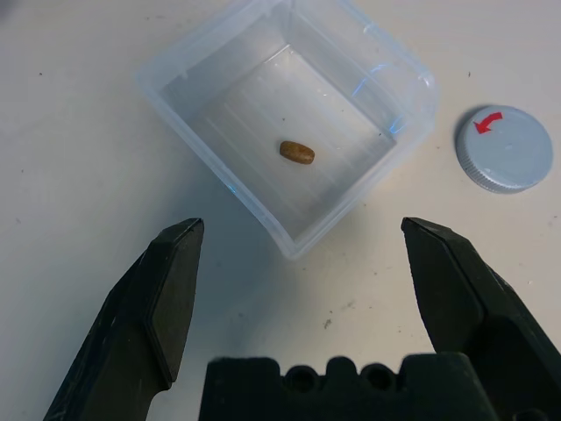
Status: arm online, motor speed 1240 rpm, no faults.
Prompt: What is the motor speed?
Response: 1240 rpm

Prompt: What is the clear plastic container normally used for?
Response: Holding or storing small items

Prompt: i need the depth for the brown oval medicine at (297, 153)
[meters]
Response: 0.18

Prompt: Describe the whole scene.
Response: A pale, slightly speckled surface holds an open clear plastic container with a small brown oval object in it. To the right is a round grey cap marked with a curved red arrow. The black fingers of a gripper reach in from the bottom of the view.

Prompt: Camera-to-point at (238, 152) range (meters)?
Response: 0.19

Prompt: Of the point at (383, 340) and the point at (257, 117), which sits deeper in the scene?
Response: point at (257, 117)

Prompt: How far does the point at (161, 137) lie from the point of view of this shot (meters)?
Response: 0.20

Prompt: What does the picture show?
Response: A clear plastic container with a small brown oval object inside sits on a pale surface near a round grey cap, with black gripper fingers in the foreground.

